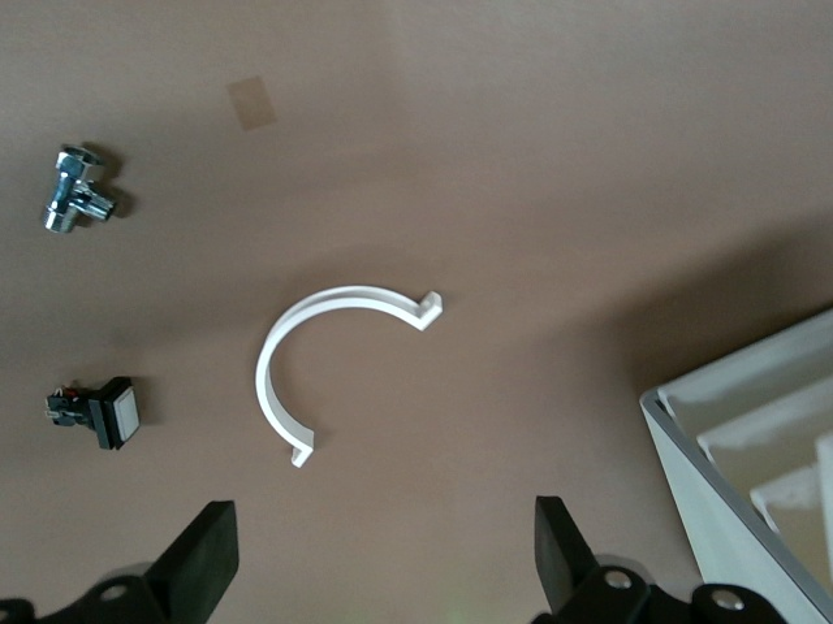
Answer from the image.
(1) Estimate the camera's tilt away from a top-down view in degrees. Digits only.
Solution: 27
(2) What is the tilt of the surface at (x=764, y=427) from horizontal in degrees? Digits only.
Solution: 39
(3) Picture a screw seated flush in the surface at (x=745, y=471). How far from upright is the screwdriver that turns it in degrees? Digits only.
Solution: 83
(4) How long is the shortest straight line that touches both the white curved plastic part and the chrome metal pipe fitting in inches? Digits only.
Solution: 5.2
